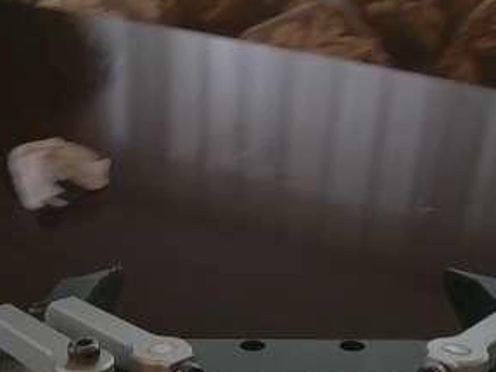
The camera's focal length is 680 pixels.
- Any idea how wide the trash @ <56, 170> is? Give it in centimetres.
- 4.1 cm, roughly.
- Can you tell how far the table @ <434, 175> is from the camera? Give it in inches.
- 17.8 in, roughly.
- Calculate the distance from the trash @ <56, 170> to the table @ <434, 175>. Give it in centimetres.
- That's roughly 24.3 cm.
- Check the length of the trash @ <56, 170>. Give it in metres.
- About 0.058 m, I think.
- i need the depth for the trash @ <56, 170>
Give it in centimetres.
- Roughly 39.8 cm from the viewpoint.
